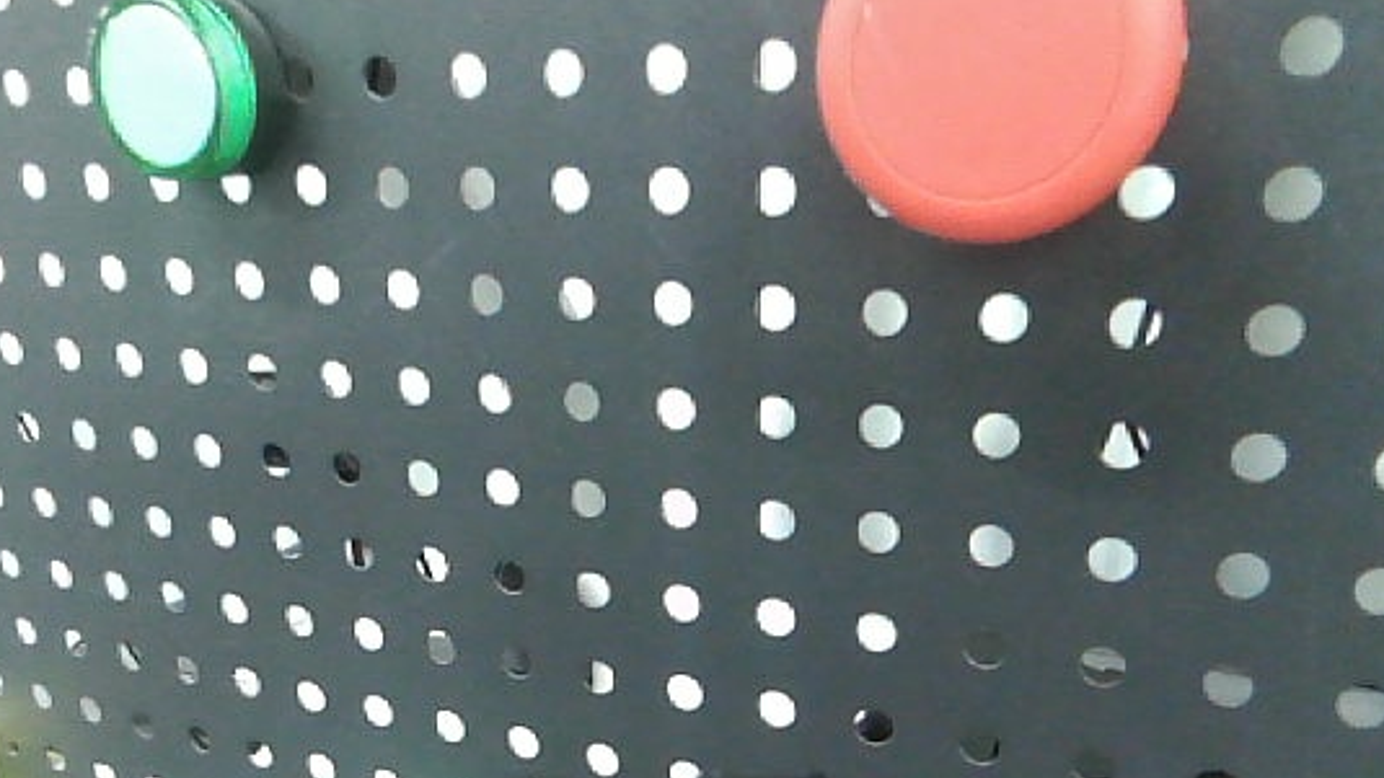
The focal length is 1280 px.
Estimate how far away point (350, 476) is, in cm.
23.5
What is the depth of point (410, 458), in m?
0.225
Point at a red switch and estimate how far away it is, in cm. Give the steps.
Pixel: (999, 86)
Endpoints: (821, 96), (1175, 96)
Size in the image = 1175 - 821 = 354 px
Actual size ≈ 3.9 cm
Distance = focal length · actual size / size in the image = 1280 · 3.9 / 354 = 14.1 cm
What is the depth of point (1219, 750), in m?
0.182
